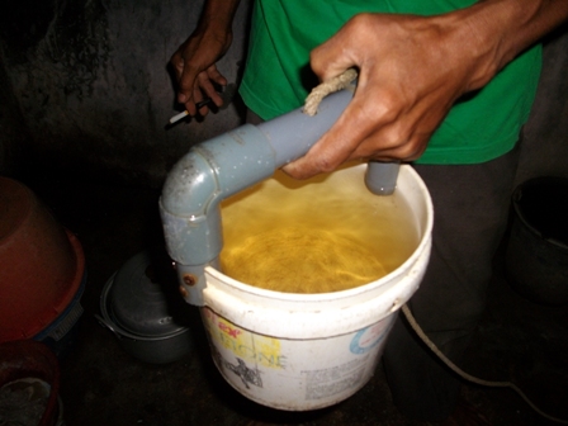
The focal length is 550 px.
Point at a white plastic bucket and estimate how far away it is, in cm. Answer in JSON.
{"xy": [313, 325], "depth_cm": 47.1}
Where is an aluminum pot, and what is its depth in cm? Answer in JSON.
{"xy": [146, 311], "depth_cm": 92.0}
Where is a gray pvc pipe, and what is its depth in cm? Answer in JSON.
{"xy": [233, 176], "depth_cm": 42.9}
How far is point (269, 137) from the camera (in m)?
0.433
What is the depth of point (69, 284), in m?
0.988
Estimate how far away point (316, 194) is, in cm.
69.6
